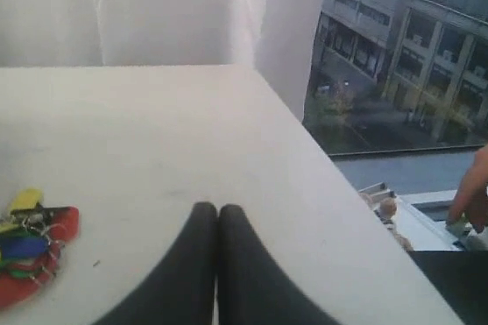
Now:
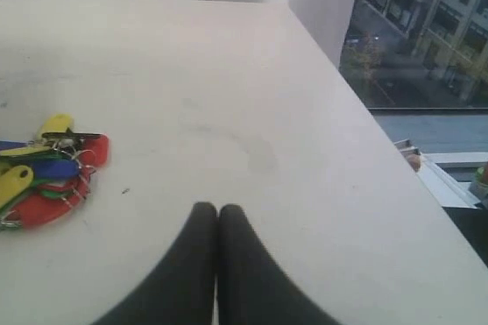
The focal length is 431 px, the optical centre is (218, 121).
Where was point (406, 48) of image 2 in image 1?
[375, 92]
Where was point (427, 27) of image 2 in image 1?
[393, 71]
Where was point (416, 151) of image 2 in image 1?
[391, 194]
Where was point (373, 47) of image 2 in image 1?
[344, 93]
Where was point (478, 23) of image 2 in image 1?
[441, 64]
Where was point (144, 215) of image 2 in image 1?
[114, 289]
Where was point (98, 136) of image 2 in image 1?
[68, 208]
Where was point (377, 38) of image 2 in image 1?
[347, 84]
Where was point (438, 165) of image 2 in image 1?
[414, 206]
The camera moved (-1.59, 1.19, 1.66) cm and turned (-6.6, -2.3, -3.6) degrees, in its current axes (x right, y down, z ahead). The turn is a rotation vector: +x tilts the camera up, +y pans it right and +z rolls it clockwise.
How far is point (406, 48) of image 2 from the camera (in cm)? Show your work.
Same point in image 1: (375, 92)
Lens distortion: small
Corrected for the turn = (375, 92) rotated by (6.6, 2.3, 3.6) degrees = (400, 52)
Parallax in x = 400 − 406 = -6 px, too small to triangulate
Depth ≈ 215.2 cm
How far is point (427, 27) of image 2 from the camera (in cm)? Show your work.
Same point in image 1: (393, 71)
Lens distortion: small
Corrected for the turn = (393, 71) rotated by (6.6, 2.3, 3.6) degrees = (422, 31)
Parallax in x = 422 − 427 = -5 px, too small to triangulate
Depth ≈ 213.0 cm
